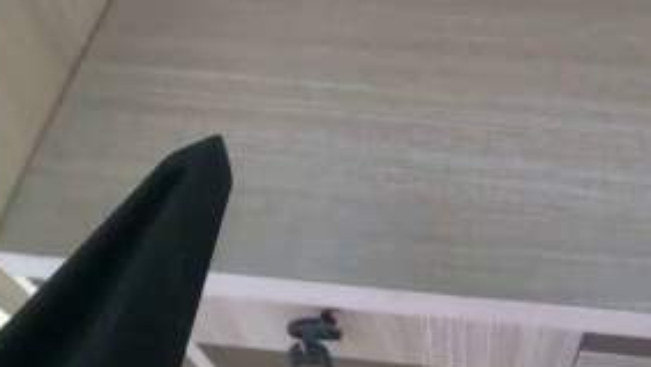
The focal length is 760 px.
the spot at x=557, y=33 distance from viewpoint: 0.460 metres.
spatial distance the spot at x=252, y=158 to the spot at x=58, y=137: 0.111 metres.
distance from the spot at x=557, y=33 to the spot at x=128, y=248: 0.404 metres.
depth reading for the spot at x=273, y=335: 0.466 metres.
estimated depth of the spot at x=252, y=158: 0.431 metres.
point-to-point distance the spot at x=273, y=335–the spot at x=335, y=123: 0.132 metres.
